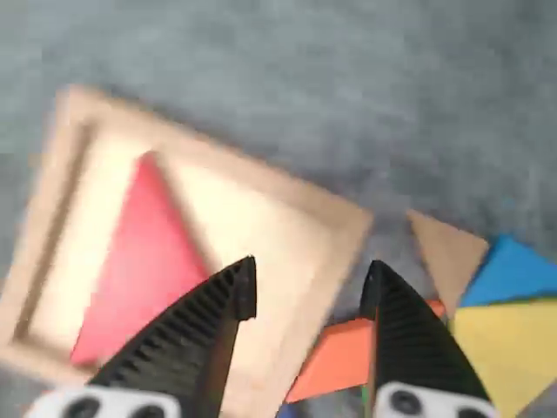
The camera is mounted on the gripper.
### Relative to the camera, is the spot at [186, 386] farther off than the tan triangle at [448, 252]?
No.

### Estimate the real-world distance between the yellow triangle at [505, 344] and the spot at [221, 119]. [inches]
Around 5.8 inches.

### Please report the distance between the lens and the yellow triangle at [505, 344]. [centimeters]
Around 16.1 centimeters.

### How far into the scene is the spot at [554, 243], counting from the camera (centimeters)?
Around 16.1 centimeters.

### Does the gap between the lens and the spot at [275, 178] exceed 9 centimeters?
Yes.

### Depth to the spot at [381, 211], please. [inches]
Around 6.4 inches.

